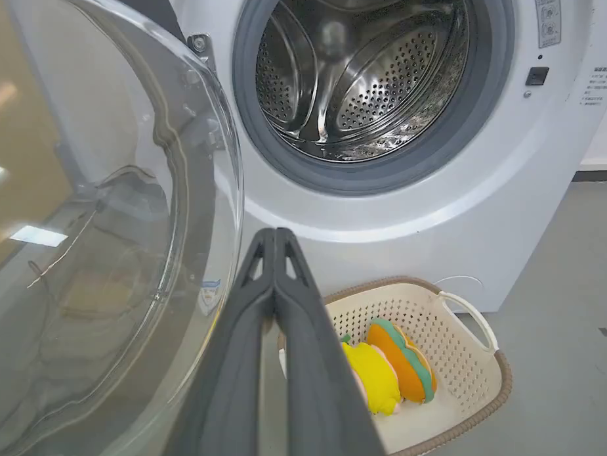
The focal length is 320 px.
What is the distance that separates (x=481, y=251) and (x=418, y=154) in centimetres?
21.0

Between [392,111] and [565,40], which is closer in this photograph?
[565,40]

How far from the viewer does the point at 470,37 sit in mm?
395

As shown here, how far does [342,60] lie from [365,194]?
39.1 cm

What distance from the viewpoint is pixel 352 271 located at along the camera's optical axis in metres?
0.578

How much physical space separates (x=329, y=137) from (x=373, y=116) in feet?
0.434

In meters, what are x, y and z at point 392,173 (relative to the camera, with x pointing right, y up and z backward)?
(0.132, 0.081, -0.483)

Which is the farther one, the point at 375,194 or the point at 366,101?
the point at 366,101

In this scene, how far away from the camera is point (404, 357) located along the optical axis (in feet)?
1.740

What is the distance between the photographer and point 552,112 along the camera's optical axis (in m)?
0.415

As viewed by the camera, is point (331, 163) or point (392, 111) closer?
point (331, 163)

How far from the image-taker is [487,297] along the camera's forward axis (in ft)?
2.087

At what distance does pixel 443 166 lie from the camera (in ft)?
1.563

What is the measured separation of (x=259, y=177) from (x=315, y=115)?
399mm

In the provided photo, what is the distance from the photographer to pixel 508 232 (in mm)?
530

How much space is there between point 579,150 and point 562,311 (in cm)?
42.2

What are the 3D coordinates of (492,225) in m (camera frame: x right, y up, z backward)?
(0.297, 0.005, -0.520)

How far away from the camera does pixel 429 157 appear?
1.524ft

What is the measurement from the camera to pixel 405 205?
513mm

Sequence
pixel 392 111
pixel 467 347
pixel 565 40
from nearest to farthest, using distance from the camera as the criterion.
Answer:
pixel 565 40 → pixel 467 347 → pixel 392 111

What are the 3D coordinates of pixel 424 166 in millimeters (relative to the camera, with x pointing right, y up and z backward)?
(175, 89, -473)

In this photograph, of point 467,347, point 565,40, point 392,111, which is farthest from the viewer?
point 392,111

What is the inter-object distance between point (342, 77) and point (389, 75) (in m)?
0.107
